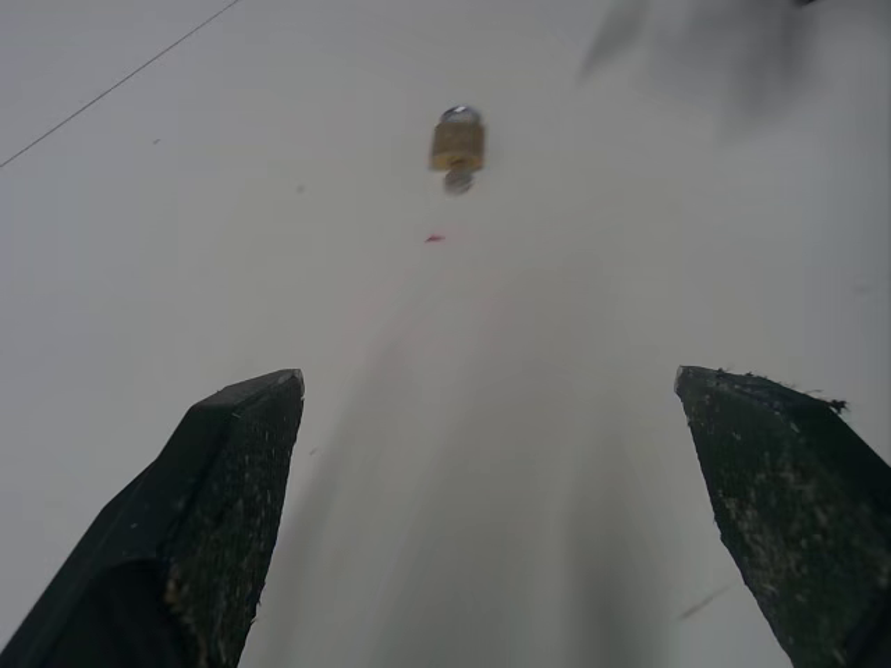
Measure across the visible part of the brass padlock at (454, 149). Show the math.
Physical span ≈ 1.7 cm
Edge pixels: (432, 149), (483, 149)
Span in pixels = 483 - 432 = 51 px
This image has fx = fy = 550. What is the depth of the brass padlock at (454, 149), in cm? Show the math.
Distance from the camera = focal length × physical span / span in pixels = 550 × 1.7 / 51 = 18.3 cm
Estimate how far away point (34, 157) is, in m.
0.27
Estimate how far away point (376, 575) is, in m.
0.15
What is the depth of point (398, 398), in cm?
18.4
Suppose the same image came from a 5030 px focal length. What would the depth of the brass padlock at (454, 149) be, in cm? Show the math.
Distance from the camera = focal length × physical span / span in pixels = 5030 × 1.7 / 51 = 167.7 cm
